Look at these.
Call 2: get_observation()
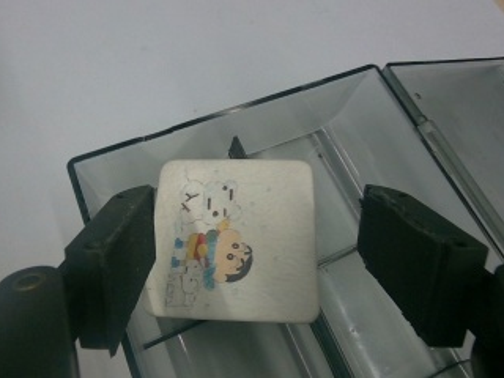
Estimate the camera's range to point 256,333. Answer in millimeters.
Its depth is about 138 mm.
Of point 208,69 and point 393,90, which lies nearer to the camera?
Point 393,90 is in front.
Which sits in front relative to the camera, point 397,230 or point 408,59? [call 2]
Point 397,230, by the look of it.
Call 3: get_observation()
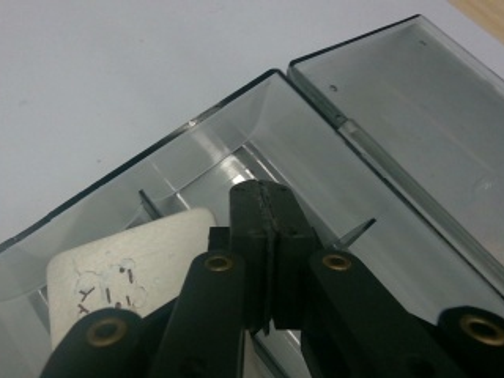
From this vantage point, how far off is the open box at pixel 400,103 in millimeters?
Roughly 178 mm.
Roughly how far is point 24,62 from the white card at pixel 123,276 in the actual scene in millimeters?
Roughly 131 mm in a straight line.
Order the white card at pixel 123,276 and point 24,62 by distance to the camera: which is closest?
Closer: the white card at pixel 123,276
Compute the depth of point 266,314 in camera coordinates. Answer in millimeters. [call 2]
86 mm or so.
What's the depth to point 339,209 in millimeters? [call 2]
Estimated at 162 mm.
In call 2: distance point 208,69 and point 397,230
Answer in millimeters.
Around 135 mm, point to point.
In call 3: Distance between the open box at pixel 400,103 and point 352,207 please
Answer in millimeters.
roughly 69 mm
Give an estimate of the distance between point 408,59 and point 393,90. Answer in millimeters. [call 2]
They're about 84 mm apart.
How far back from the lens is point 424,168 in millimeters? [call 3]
Somewhere near 166 mm.
